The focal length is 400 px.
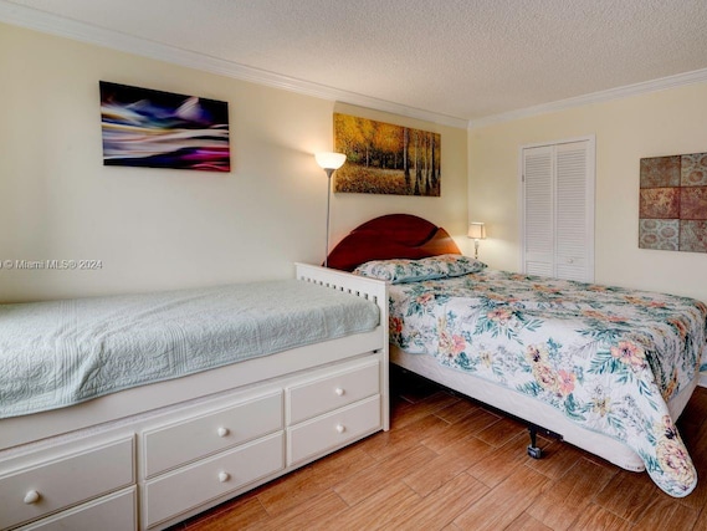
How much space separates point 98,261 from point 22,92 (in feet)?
3.11

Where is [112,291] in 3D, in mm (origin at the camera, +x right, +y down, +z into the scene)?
(-1442, 156, 2371)

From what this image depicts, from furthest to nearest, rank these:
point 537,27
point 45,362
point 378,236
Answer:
point 378,236
point 537,27
point 45,362

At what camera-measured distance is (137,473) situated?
1564mm

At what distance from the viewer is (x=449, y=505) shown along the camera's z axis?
5.92 feet

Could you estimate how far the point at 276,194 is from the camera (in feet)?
9.85

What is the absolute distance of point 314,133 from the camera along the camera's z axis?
3.19 metres

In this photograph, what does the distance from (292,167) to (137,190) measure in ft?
3.65

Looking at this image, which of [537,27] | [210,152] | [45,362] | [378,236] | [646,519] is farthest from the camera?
[378,236]

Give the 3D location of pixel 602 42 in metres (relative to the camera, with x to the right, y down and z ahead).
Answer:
(1.48, -1.32, 2.42)

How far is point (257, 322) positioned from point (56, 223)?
4.37ft

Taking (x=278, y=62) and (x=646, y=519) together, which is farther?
(x=278, y=62)

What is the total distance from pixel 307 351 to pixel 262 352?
26 cm

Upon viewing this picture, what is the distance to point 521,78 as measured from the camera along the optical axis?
119 inches

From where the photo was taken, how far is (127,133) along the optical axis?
2.34 metres

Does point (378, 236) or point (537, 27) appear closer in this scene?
point (537, 27)

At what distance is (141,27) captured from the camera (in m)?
2.19

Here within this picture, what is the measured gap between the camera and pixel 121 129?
232 cm

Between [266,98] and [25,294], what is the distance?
194 cm

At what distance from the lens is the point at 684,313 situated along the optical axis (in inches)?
88.9

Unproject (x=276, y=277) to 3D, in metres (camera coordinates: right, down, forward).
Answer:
(-0.59, 0.09, 3.04)

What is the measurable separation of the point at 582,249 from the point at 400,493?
2.79 meters

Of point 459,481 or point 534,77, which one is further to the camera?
point 534,77
